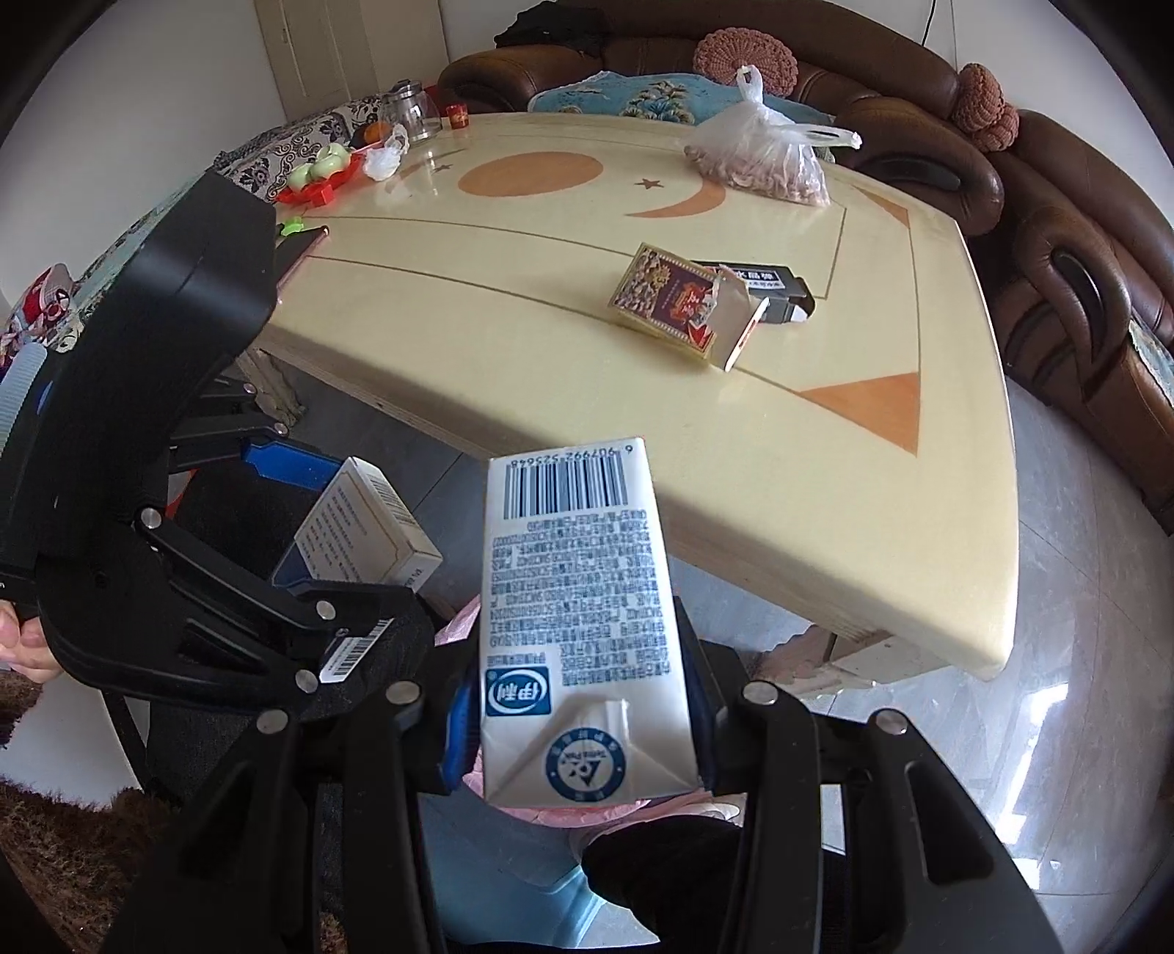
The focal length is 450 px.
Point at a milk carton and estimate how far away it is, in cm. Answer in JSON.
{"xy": [585, 707], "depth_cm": 7.6}
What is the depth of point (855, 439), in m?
0.264
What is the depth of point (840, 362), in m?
0.299
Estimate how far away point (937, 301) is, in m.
0.344
